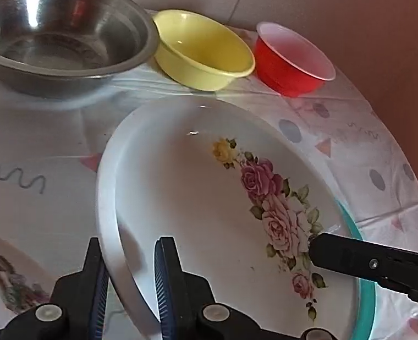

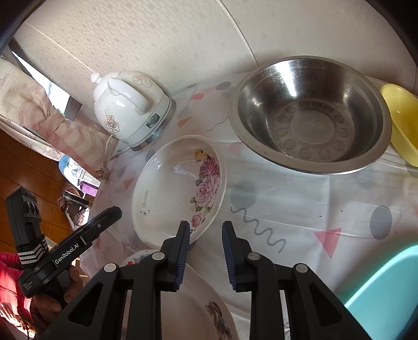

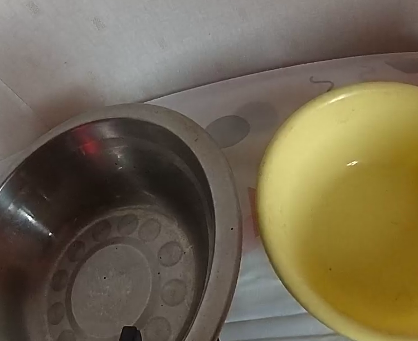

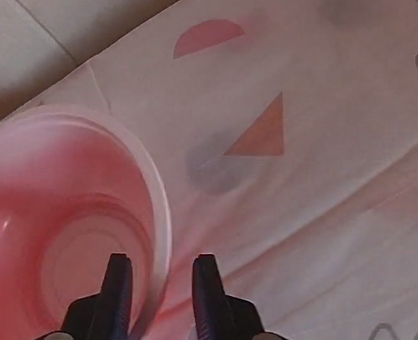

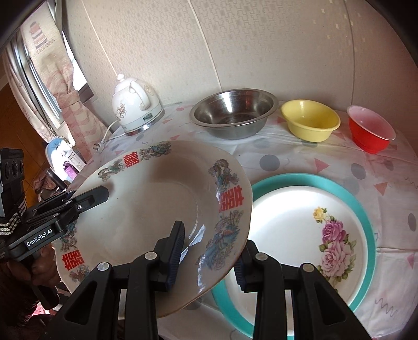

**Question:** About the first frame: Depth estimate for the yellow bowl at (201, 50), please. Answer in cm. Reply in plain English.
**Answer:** It's 37.6 cm away.

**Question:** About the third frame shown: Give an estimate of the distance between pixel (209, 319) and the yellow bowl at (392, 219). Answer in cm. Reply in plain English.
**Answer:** Just about 10.3 cm.

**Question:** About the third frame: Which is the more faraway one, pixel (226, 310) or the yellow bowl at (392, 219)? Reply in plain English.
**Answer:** The yellow bowl at (392, 219) is further.

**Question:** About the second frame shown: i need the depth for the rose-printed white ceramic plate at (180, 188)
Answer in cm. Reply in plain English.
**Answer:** Around 21.8 cm.

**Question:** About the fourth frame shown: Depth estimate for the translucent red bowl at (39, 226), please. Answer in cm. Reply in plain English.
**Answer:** About 17.5 cm from the camera.

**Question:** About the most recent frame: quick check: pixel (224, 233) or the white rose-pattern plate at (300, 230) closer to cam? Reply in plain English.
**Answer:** The closer one is pixel (224, 233).

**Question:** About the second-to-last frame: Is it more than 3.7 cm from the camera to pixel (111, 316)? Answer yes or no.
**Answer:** Yes

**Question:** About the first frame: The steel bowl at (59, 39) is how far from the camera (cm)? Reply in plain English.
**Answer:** The steel bowl at (59, 39) sits about 30.0 cm away.

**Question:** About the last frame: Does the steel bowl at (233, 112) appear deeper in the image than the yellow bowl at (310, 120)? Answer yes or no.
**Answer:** Yes

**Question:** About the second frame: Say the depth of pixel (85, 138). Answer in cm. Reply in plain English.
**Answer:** Roughly 43.9 cm from the viewpoint.

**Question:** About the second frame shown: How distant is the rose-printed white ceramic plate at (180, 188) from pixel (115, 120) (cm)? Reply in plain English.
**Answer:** About 19.1 cm.

